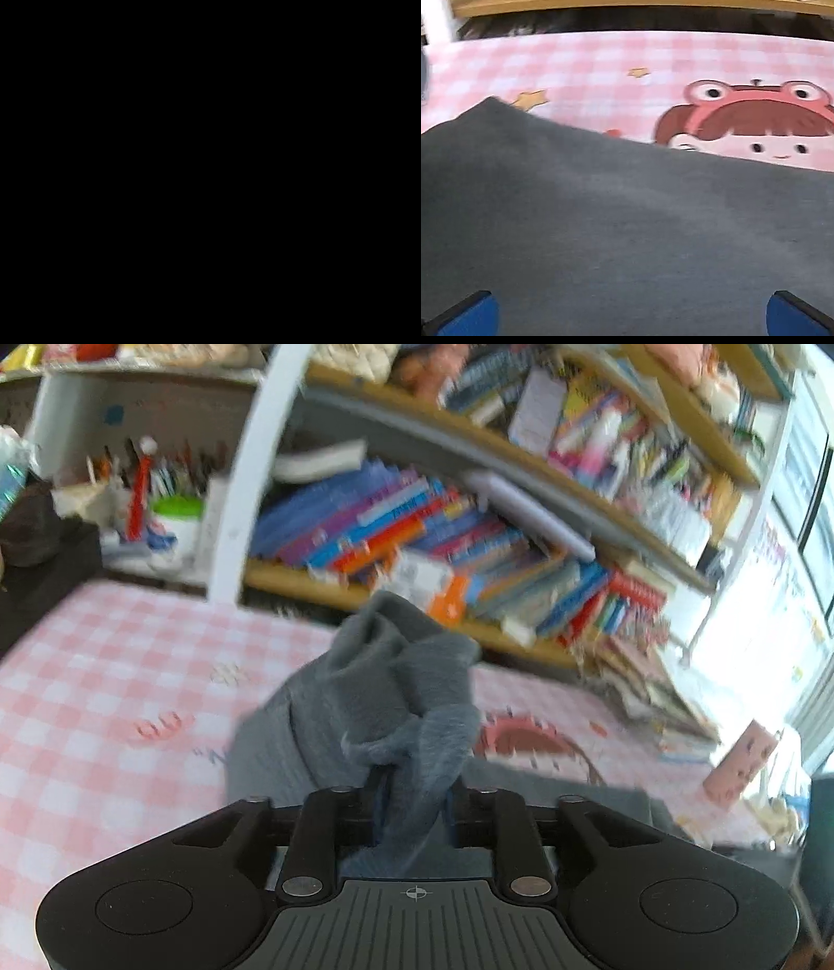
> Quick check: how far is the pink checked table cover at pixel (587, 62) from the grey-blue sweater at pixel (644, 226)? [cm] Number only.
24.8
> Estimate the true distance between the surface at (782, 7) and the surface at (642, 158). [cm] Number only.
32.4
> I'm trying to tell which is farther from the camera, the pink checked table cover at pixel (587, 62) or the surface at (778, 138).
pink checked table cover at pixel (587, 62)
